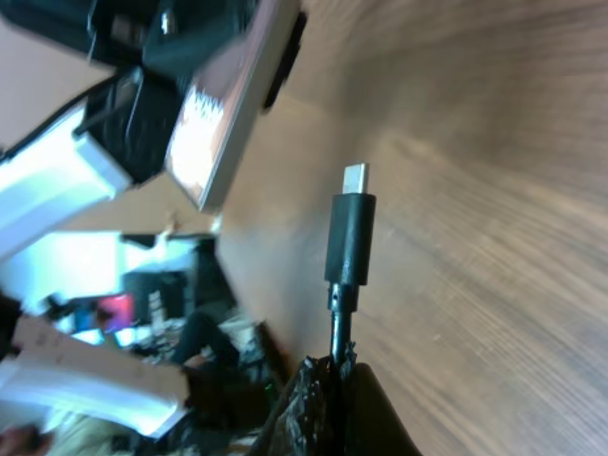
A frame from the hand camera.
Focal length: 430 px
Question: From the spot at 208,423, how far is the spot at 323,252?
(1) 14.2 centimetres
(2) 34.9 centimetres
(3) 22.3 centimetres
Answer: (3)

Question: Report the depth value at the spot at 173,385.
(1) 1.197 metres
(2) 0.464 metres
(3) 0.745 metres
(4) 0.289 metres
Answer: (2)

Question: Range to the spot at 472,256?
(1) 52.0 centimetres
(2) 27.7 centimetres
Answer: (2)

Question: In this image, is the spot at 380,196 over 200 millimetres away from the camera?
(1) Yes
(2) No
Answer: (1)

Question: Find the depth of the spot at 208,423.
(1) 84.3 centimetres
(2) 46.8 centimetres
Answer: (2)

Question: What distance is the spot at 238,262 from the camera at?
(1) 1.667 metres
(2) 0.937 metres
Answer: (2)

